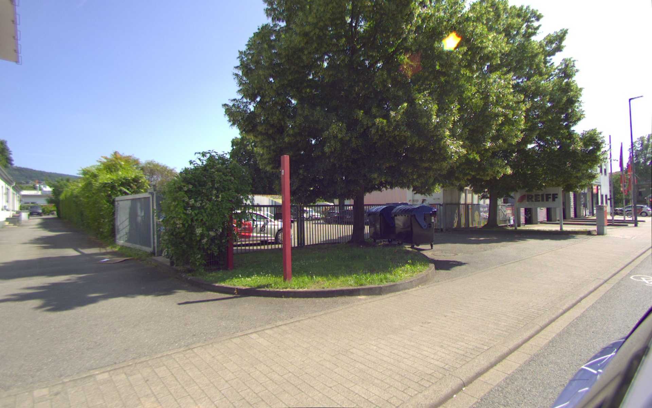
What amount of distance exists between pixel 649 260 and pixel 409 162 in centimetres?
736

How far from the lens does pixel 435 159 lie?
24.2ft

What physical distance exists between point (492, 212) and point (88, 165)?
20085mm

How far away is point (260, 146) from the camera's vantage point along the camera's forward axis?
28.0 ft

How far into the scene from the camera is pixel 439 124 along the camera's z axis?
703cm

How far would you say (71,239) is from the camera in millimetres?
14596

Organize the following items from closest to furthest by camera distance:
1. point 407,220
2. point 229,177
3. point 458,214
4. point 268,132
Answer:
1. point 229,177
2. point 268,132
3. point 407,220
4. point 458,214

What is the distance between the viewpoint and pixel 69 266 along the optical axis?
7778mm

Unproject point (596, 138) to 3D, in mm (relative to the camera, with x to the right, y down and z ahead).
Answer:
(12649, -2743, 15531)

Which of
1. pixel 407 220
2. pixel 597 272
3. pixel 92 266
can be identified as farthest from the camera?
pixel 407 220

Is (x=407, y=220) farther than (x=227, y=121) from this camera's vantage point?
Yes

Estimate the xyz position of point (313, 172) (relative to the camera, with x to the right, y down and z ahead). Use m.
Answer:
(-0.21, -0.68, 8.68)

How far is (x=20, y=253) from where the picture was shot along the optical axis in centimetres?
997

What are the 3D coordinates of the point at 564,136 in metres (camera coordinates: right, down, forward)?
(11.93, -2.99, 16.54)

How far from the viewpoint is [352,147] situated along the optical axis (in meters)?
8.06

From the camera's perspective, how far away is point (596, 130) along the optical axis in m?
15.4

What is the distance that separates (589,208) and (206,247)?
1885 inches

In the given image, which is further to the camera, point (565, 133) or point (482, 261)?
point (565, 133)

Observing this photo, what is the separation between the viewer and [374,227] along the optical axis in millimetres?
13058

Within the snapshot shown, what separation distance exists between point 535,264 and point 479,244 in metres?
3.82

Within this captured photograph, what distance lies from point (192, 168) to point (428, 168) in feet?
17.7

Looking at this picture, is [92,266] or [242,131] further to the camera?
[242,131]

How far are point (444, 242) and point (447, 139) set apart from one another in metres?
6.86
